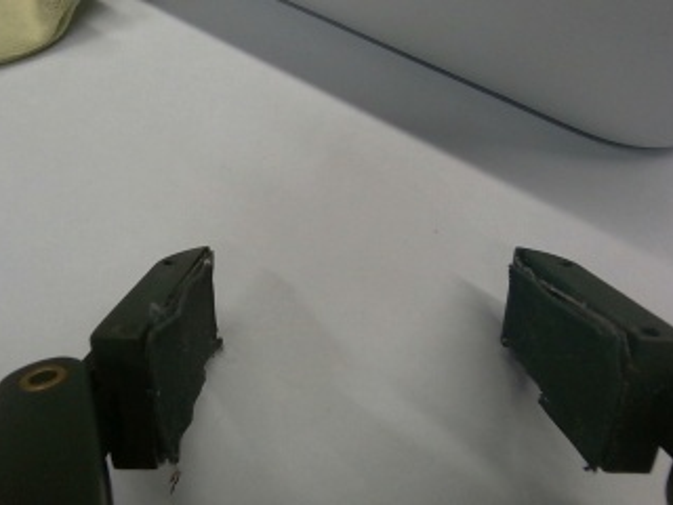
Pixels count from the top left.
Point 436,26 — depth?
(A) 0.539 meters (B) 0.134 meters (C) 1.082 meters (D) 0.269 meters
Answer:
(B)
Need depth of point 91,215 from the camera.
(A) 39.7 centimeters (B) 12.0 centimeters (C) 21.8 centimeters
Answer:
(B)
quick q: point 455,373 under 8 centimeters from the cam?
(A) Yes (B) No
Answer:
(B)
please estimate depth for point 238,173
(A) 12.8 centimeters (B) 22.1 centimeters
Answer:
(A)
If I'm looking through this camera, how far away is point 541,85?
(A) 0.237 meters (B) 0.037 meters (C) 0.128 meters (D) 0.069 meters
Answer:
(C)
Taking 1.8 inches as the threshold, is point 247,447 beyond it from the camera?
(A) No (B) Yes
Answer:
(B)
